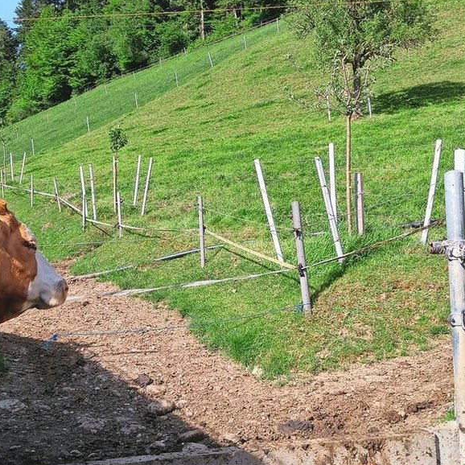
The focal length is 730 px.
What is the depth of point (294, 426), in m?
5.86
